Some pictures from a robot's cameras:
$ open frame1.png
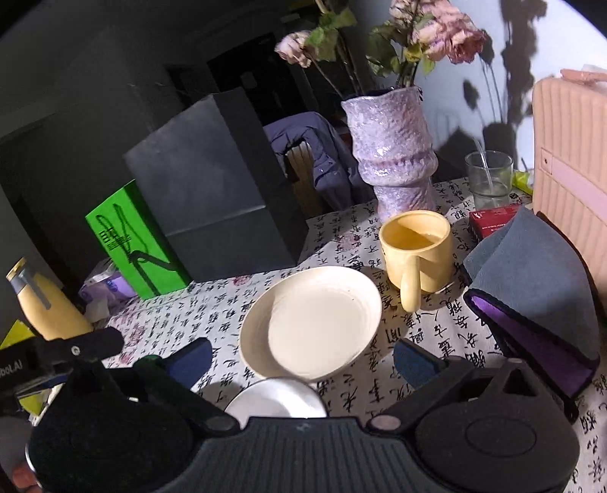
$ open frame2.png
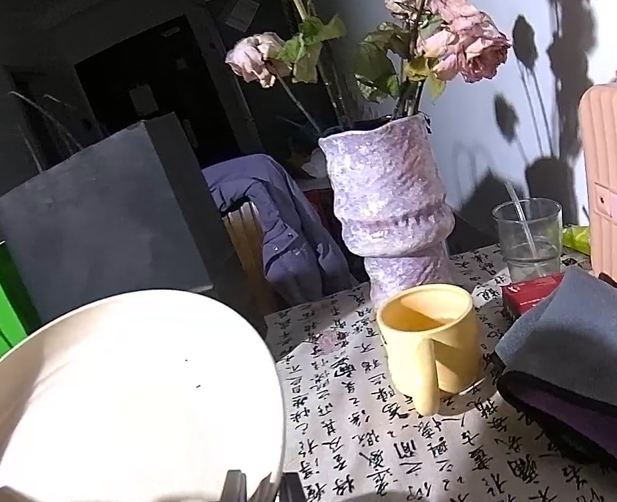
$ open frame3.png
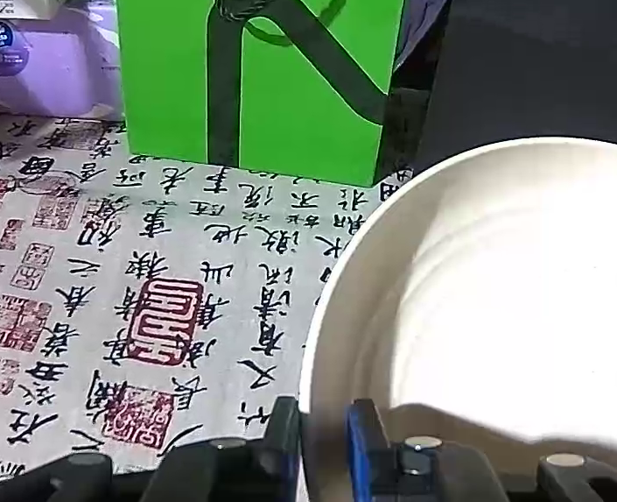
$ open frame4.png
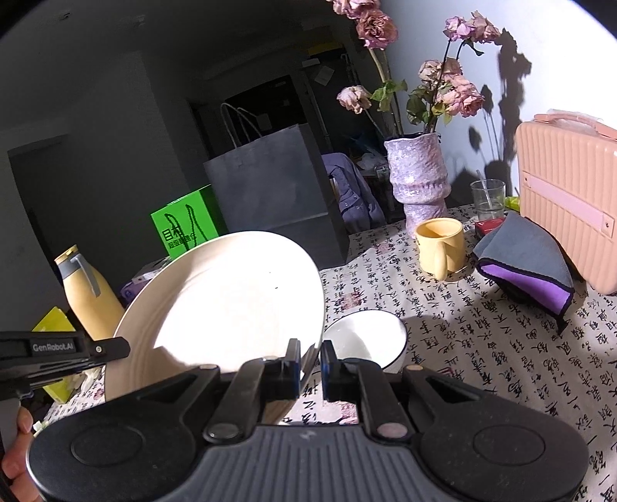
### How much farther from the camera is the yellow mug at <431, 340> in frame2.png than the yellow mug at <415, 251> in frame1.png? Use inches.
4.3 inches.

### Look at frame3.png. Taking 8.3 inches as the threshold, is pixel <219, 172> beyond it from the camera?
Yes.

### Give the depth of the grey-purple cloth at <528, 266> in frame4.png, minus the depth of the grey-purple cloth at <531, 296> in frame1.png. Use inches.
4.9 inches.

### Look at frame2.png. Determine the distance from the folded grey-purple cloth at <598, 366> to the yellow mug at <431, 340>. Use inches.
5.9 inches.

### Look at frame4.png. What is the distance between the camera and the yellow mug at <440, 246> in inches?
18.0 inches.

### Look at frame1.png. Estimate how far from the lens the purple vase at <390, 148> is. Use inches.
14.8 inches.

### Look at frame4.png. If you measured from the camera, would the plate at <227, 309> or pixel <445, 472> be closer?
Pixel <445, 472>.

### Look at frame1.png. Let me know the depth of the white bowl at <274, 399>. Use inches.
10.8 inches.

